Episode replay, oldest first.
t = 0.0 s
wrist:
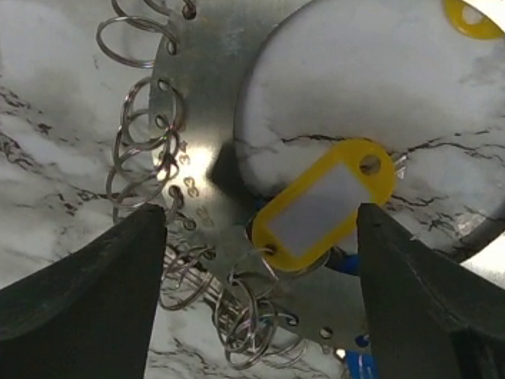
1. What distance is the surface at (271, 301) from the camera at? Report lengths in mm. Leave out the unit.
183
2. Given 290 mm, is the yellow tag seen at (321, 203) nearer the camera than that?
yes
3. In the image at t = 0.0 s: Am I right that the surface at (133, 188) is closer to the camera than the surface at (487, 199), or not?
no
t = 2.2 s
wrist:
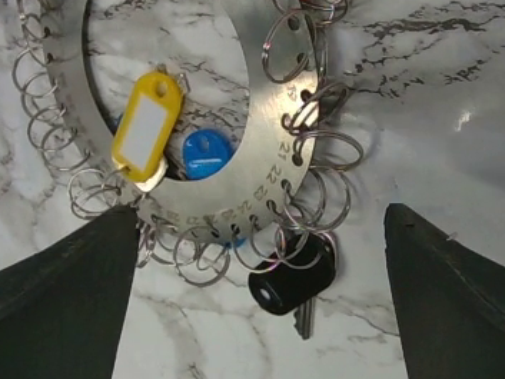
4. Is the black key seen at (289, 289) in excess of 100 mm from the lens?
yes
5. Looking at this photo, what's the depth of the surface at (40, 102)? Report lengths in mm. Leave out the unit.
270
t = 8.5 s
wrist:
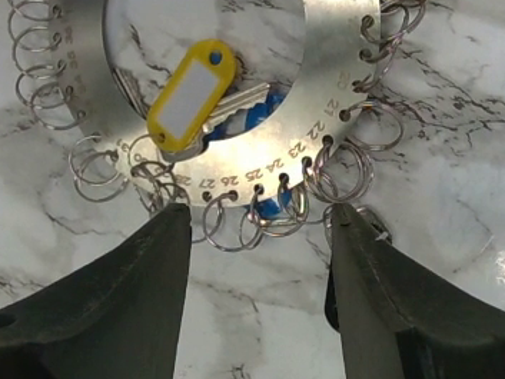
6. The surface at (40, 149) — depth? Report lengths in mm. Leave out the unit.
259
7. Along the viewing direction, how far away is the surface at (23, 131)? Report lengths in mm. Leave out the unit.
260
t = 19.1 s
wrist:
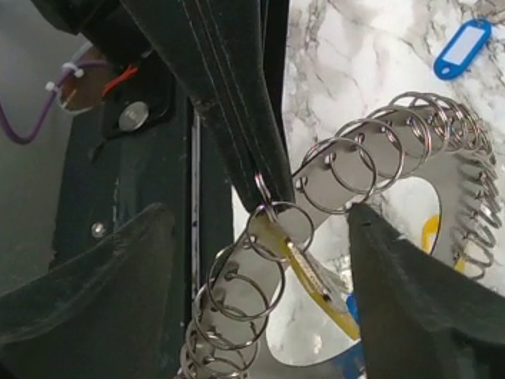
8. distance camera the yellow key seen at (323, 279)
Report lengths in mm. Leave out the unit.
163
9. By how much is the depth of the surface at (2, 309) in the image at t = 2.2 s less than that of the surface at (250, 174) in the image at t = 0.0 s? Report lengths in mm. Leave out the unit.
92
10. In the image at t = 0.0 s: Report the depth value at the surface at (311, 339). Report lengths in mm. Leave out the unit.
184
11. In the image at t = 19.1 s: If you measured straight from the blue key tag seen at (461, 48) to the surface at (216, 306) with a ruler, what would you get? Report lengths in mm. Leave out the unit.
268
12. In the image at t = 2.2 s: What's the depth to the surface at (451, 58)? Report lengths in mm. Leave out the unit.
151
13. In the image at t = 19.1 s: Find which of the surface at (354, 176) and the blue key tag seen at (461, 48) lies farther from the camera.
blue key tag seen at (461, 48)
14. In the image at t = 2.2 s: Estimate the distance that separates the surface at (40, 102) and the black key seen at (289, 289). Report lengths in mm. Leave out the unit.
152
